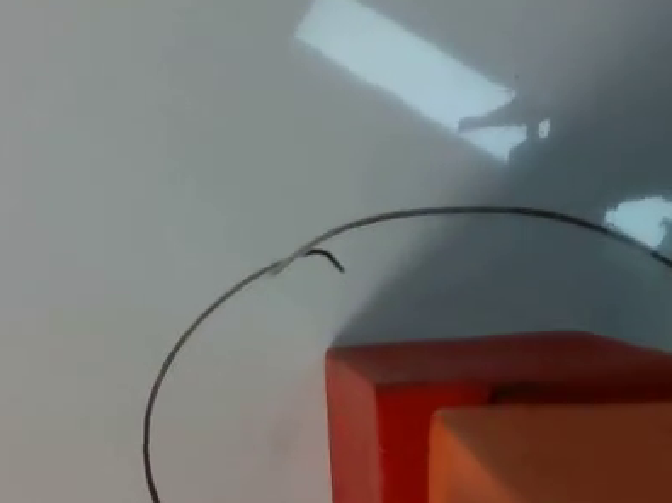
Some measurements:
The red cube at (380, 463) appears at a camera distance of 14.8 centimeters.
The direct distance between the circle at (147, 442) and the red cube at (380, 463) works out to 6.5 centimeters.
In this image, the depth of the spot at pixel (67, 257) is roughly 19.6 centimeters.
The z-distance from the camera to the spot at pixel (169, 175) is 19.9 centimeters.
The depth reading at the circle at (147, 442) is 19.7 centimeters.
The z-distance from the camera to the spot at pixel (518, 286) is 20.6 centimeters.
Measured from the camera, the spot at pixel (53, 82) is 19.6 centimeters away.
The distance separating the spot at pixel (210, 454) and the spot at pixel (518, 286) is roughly 6.9 centimeters.
